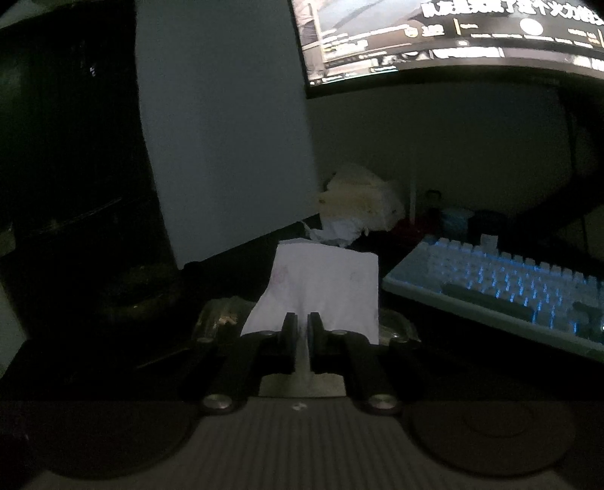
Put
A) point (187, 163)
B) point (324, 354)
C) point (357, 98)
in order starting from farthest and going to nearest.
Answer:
1. point (187, 163)
2. point (357, 98)
3. point (324, 354)

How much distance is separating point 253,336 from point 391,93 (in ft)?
2.264

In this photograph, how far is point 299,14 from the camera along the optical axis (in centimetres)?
33.6

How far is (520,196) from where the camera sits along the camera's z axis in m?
0.439

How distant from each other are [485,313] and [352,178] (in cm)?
40.1

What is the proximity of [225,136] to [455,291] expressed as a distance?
1155 mm

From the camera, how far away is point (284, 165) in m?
0.990

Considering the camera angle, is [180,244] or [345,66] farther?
[180,244]

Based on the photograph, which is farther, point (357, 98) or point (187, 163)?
point (187, 163)

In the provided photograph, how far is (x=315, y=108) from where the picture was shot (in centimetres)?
79.3

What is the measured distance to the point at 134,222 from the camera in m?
1.197

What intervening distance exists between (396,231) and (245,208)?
87.0cm

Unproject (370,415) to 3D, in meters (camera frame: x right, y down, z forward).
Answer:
(0.016, 0.035, 0.049)

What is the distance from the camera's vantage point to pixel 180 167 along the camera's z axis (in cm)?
122.2

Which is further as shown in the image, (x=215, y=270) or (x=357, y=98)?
(x=357, y=98)

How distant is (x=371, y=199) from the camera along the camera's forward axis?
52.7 centimetres

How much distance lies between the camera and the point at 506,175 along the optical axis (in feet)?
1.482

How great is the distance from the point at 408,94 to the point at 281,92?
0.464m

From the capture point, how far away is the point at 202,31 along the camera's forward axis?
3.224 feet

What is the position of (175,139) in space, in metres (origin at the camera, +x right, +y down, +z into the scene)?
(-0.558, -0.494, 1.164)

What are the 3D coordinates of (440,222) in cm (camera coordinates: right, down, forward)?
(28.0, -4.4, 49.4)

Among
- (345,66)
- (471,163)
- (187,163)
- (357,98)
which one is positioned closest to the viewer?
(345,66)

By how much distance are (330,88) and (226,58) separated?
2.858ft
